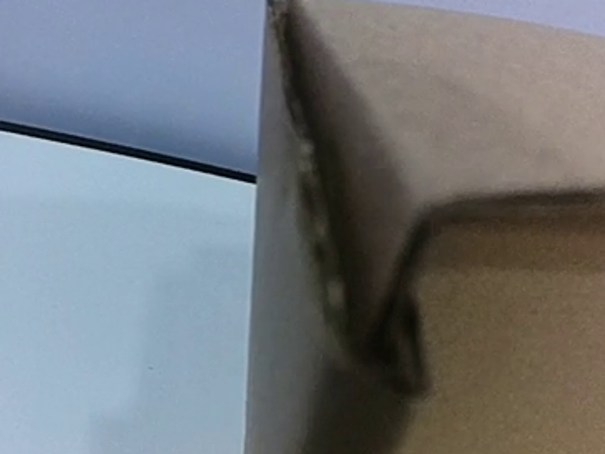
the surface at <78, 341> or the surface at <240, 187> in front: the surface at <78, 341>
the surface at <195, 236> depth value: 48.7 centimeters
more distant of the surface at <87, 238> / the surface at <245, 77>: the surface at <245, 77>
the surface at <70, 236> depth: 41.5 centimeters
